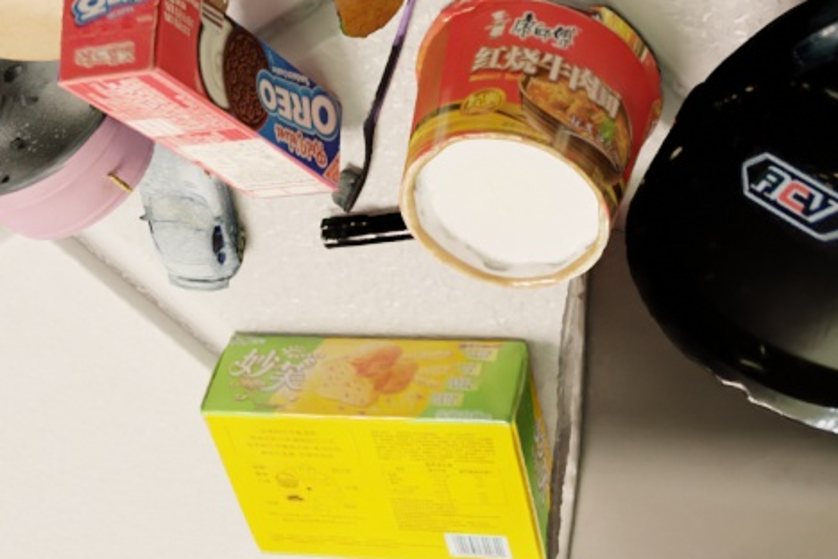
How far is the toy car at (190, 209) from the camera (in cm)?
99.4
